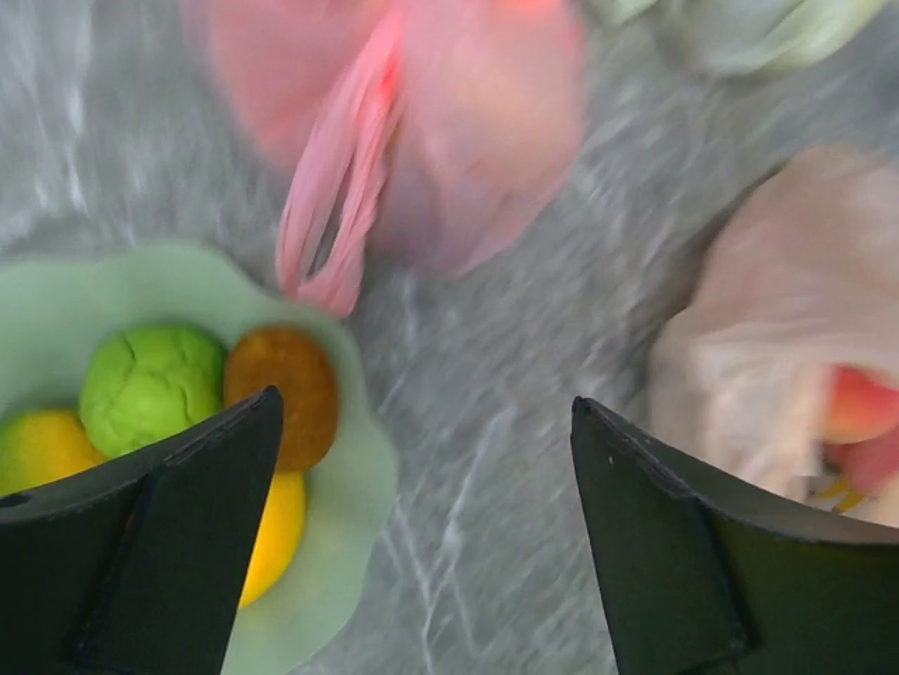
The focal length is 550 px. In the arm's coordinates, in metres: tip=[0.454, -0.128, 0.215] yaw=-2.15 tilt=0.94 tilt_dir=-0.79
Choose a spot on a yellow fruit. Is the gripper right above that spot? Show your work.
Yellow fruit: pixel (278, 535)
Where the gripper would land: (366, 383)
Offset right in the picture ≈ -0.040 m
Offset up in the picture ≈ -0.075 m
Picture right, in the arm's axes = (cos(yaw), sin(yaw)) = (cos(-2.15), sin(-2.15)) = (-0.547, -0.837)
Picture up, in the arm's axes = (-sin(yaw), cos(yaw)) = (0.837, -0.547)
Move = offset right × picture right + offset up × picture up = -0.040 × (-0.547, -0.837) + (-0.075) × (0.837, -0.547) = (-0.041, 0.075) m
Target = tip + move = (0.454, -0.128) + (-0.041, 0.075) = (0.413, -0.053) m
Length of the move = √((-0.041)² + 0.075²) = 0.085 m
Lined up (within 0.02 m)? 0.085 ≥ 0.02, so no
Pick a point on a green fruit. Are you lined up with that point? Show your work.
Green fruit: pixel (151, 387)
Where the gripper would land: (366, 383)
Offset right in the picture ≈ -0.096 m
Offset up in the picture ≈ -0.002 m
Picture right, in the arm's axes = (cos(yaw), sin(yaw)) = (cos(-2.15), sin(-2.15)) = (-0.547, -0.837)
Picture up, in the arm's axes = (-sin(yaw), cos(yaw)) = (0.837, -0.547)
Move = offset right × picture right + offset up × picture up = -0.096 × (-0.547, -0.837) + (-0.002) × (0.837, -0.547) = (0.051, 0.081) m
Target = tip + move = (0.454, -0.128) + (0.051, 0.081) = (0.505, -0.047) m
Length of the move = √(0.051² + 0.081²) = 0.096 m
Lined up (within 0.02 m)? 0.096 ≥ 0.02, so no
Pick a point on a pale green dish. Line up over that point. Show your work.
Pale green dish: pixel (61, 305)
Where the gripper would land: (366, 383)
Offset right in the picture ≈ -0.137 m
Offset up in the picture ≈ 0.034 m
Picture right, in the arm's axes = (cos(yaw), sin(yaw)) = (cos(-2.15), sin(-2.15)) = (-0.547, -0.837)
Picture up, in the arm's axes = (-sin(yaw), cos(yaw)) = (0.837, -0.547)
Move = offset right × picture right + offset up × picture up = -0.137 × (-0.547, -0.837) + 0.034 × (0.837, -0.547) = (0.103, 0.096) m
Target = tip + move = (0.454, -0.128) + (0.103, 0.096) = (0.557, -0.032) m
Length of the move = √(0.103² + 0.096²) = 0.141 m
Lined up before the move (within 0.02 m)? 0.141 ≥ 0.02, so no
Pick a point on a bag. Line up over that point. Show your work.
Bag: pixel (438, 106)
Where the gripper would land: (366, 383)
Offset right in the picture ≈ 0.020 m
Offset up in the picture ≈ 0.117 m
Picture right, in the arm's axes = (cos(yaw), sin(yaw)) = (cos(-2.15), sin(-2.15)) = (-0.547, -0.837)
Picture up, in the arm's axes = (-sin(yaw), cos(yaw)) = (0.837, -0.547)
Move = offset right × picture right + offset up × picture up = 0.020 × (-0.547, -0.837) + 0.117 × (0.837, -0.547) = (0.087, -0.081) m
Target = tip + move = (0.454, -0.128) + (0.087, -0.081) = (0.541, -0.209) m
Length of the move = √(0.087² + (-0.081)²) = 0.119 m
Lined up before the move (within 0.02 m)? 0.119 ≥ 0.02, so no
